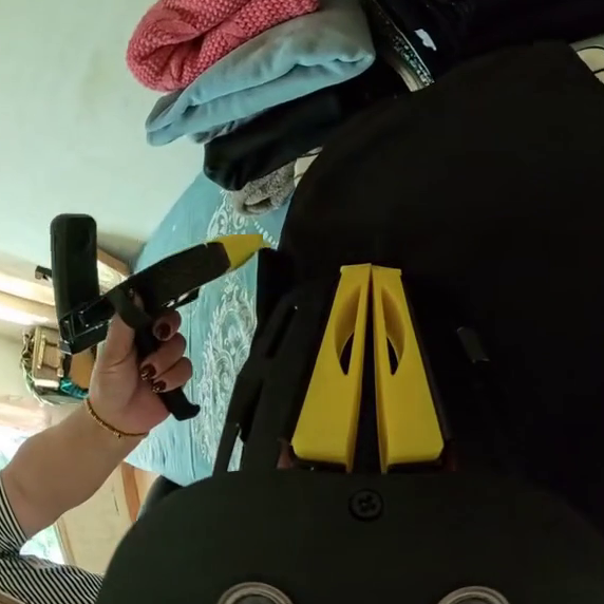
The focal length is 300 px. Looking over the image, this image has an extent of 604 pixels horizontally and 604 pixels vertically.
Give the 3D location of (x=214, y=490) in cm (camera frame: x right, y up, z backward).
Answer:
(-1.9, -3.7, -5.2)

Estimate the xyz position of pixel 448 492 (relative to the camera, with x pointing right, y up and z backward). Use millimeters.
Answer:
(25, -36, -44)

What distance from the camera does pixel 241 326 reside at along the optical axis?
420 millimetres

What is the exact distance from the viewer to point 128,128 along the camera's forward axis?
2.150 ft

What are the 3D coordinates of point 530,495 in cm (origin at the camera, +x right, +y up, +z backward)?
(4.1, -4.0, -3.9)

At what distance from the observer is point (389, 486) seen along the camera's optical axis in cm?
4.8

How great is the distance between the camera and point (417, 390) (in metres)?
0.070

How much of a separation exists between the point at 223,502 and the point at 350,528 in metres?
0.024

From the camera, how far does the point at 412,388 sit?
0.070 meters

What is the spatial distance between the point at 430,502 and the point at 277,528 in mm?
28

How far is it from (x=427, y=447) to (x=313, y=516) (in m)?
0.030

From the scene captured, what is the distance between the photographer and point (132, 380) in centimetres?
21.0

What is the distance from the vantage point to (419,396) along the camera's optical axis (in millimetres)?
68

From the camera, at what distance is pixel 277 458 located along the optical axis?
0.203 feet

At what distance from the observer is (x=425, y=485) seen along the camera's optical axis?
46mm
